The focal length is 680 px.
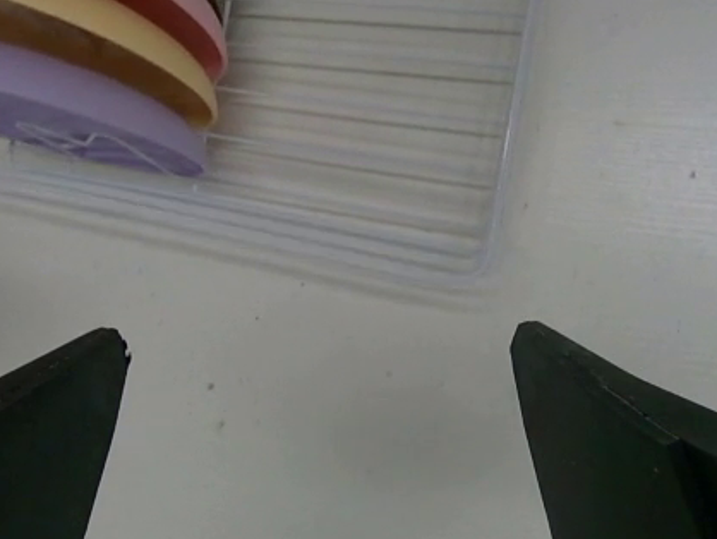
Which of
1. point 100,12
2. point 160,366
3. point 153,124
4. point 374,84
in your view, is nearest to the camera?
point 100,12

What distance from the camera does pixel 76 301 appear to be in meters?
0.504

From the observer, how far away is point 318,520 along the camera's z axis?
43.7 centimetres

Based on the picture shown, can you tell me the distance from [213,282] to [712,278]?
0.303 m

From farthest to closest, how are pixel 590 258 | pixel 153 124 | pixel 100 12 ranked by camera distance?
pixel 590 258 > pixel 153 124 > pixel 100 12

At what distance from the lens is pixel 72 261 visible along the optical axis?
50.6 cm

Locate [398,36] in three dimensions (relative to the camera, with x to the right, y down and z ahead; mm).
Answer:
(25, -143, 413)

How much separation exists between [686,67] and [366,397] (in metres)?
0.260

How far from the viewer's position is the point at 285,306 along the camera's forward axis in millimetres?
443

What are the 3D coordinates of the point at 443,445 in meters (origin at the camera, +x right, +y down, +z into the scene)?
(0.050, 0.105, 0.408)

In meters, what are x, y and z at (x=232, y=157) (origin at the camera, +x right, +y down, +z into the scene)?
(-0.086, -0.076, 0.456)

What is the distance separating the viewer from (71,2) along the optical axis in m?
0.292

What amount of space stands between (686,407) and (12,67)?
0.297 metres

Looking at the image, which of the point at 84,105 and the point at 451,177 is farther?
the point at 451,177

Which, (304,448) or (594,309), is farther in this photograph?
(304,448)

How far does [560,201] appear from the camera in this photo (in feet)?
1.253

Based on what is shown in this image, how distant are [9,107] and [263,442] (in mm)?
255

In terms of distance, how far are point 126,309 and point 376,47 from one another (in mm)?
255

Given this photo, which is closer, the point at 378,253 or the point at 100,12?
the point at 100,12

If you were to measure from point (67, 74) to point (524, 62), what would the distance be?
0.800 feet

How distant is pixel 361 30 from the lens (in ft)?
1.384

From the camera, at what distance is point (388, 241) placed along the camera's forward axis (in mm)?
418

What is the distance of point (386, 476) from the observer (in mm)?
421
